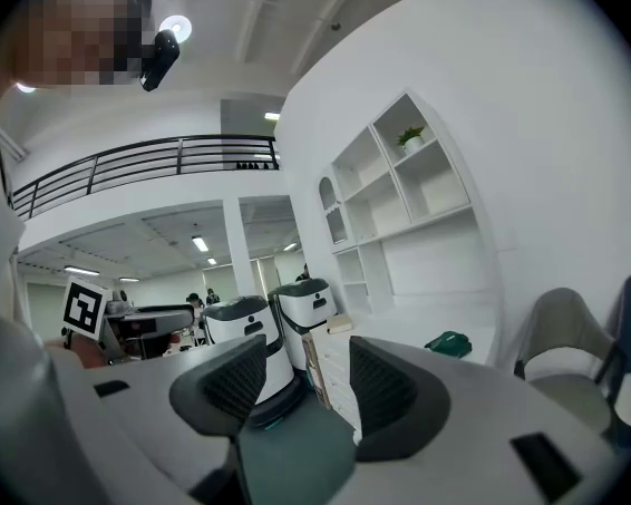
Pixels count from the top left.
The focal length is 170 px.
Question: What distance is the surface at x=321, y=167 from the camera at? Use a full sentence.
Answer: The camera is separated from the surface at x=321, y=167 by 6ft.

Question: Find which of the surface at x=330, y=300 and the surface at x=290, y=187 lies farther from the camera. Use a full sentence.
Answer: Ranking the surface at x=330, y=300 and the surface at x=290, y=187 by depth, the farther comes out as the surface at x=290, y=187.

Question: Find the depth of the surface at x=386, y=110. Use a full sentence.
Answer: The distance from the camera to the surface at x=386, y=110 is 2ft.

